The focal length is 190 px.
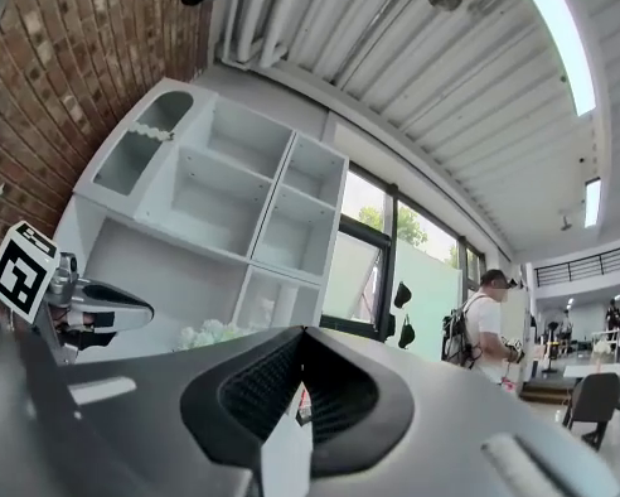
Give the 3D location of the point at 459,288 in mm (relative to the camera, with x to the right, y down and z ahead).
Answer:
(1981, 553, 2153)

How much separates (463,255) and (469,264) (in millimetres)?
275

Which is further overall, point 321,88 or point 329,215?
point 321,88

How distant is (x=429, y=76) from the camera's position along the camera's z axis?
960 millimetres

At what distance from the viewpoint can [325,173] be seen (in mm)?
986

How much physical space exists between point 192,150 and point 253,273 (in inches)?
19.87

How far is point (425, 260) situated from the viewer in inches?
75.70

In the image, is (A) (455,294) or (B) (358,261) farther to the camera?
(A) (455,294)

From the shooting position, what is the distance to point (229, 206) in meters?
0.83

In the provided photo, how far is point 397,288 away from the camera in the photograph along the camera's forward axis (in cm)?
166.1

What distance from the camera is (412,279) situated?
5.838 ft

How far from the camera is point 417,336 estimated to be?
5.527 feet

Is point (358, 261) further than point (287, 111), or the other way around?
point (358, 261)

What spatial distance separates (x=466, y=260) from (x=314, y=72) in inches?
115.47

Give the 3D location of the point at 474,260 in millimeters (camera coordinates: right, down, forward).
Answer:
(2590, 225, 2475)

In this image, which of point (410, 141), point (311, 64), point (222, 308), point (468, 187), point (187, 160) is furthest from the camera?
point (468, 187)

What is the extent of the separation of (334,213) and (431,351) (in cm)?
200.4

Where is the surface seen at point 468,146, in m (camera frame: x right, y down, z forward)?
(1.536, -0.955, 1.382)

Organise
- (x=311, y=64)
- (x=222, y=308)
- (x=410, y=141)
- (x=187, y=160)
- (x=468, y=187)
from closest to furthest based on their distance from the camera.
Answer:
(x=187, y=160), (x=222, y=308), (x=311, y=64), (x=410, y=141), (x=468, y=187)

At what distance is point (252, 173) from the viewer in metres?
0.66

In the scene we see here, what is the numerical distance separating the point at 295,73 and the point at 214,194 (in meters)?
1.17

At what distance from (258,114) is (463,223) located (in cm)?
265.7

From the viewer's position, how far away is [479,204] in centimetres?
203.0
